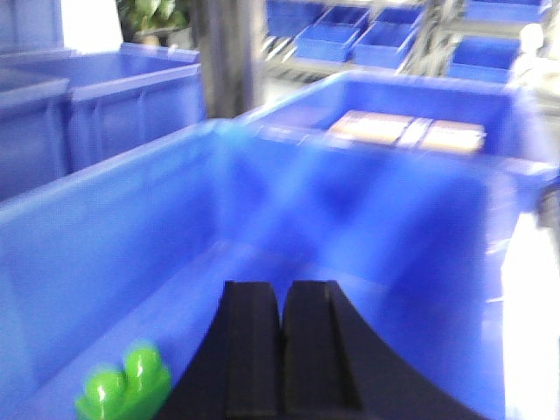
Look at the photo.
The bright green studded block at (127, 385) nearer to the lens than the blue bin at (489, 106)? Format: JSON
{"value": true}
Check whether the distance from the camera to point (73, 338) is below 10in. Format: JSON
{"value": false}
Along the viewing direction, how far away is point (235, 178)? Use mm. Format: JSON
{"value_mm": 513}
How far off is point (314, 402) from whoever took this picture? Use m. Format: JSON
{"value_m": 0.077}
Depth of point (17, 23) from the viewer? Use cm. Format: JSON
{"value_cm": 91.0}
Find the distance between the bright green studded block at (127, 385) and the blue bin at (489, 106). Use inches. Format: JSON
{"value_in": 29.0}
